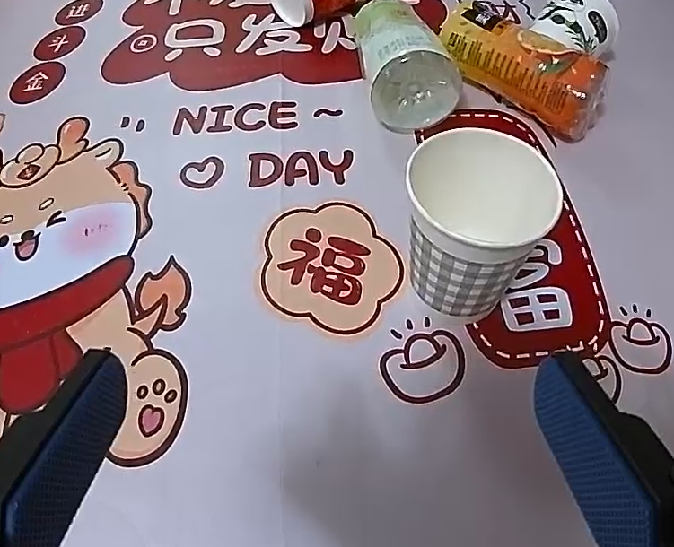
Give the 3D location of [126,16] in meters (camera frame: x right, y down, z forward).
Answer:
(-0.215, -0.257, 0.488)

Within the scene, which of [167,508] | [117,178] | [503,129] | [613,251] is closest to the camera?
[167,508]

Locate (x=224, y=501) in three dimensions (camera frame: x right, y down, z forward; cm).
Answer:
(-5.2, 10.9, 24.1)

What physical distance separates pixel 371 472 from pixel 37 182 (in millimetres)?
299

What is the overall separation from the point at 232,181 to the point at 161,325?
112mm

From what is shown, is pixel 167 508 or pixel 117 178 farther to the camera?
pixel 117 178

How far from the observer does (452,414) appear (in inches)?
10.53

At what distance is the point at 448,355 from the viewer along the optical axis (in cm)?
28.7

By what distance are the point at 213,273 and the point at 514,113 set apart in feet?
0.84

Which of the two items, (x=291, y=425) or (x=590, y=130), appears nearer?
(x=291, y=425)

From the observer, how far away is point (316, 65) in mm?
432

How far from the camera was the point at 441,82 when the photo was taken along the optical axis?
0.36m

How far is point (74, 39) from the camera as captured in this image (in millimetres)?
466

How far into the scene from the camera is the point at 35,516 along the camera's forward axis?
0.07m

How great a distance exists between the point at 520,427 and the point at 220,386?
0.15 m

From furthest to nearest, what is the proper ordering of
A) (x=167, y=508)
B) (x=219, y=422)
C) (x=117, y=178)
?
(x=117, y=178) → (x=219, y=422) → (x=167, y=508)

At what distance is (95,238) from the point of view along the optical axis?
0.33 meters

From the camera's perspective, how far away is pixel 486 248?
0.23 m

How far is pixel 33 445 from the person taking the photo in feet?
0.26

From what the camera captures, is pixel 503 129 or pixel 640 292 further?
pixel 503 129

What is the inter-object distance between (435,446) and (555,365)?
0.536 feet

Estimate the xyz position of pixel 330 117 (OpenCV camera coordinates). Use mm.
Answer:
(-4, -114, 393)

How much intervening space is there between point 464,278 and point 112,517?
0.666 ft
